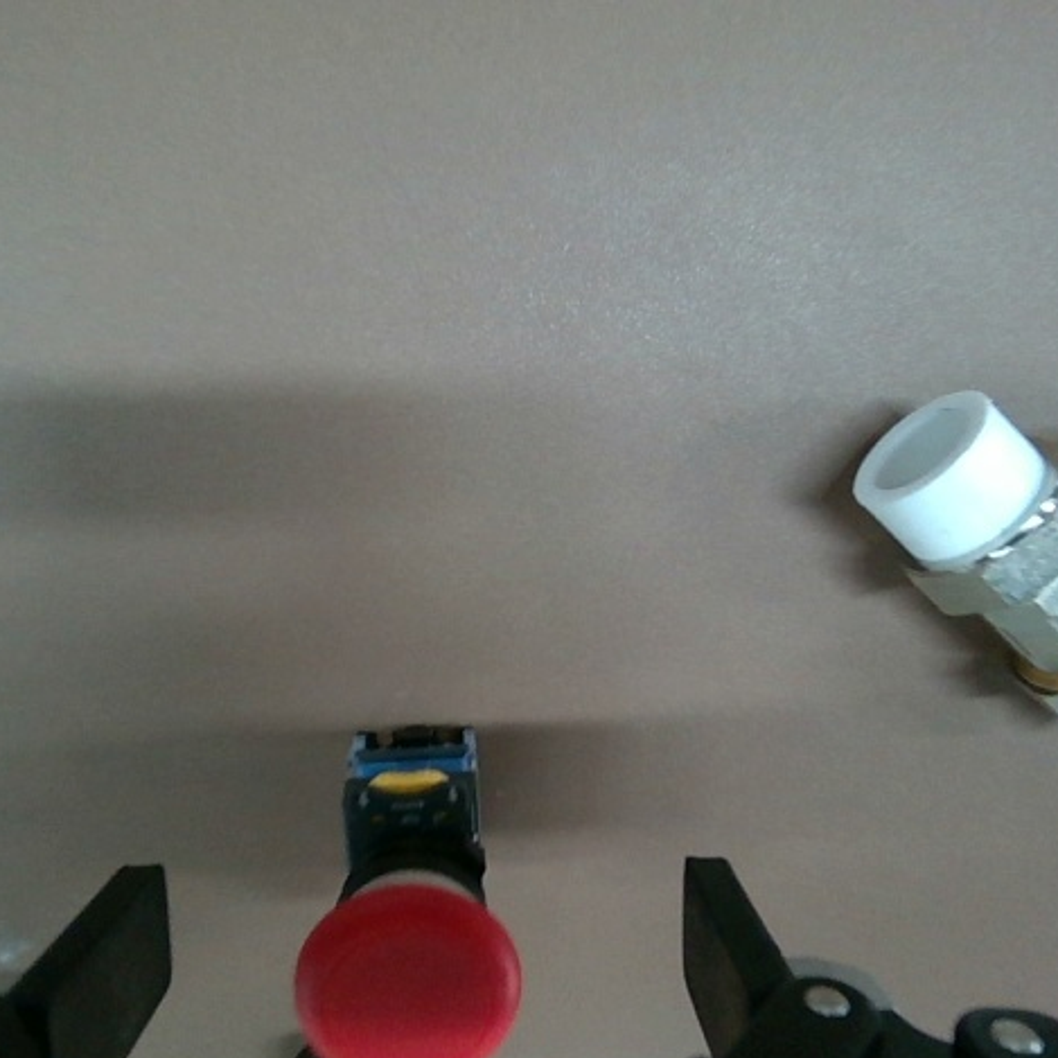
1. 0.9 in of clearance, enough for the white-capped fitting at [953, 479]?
No.
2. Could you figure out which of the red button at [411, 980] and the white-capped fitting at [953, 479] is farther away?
The white-capped fitting.
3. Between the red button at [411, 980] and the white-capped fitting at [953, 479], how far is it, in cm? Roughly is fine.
15 cm.
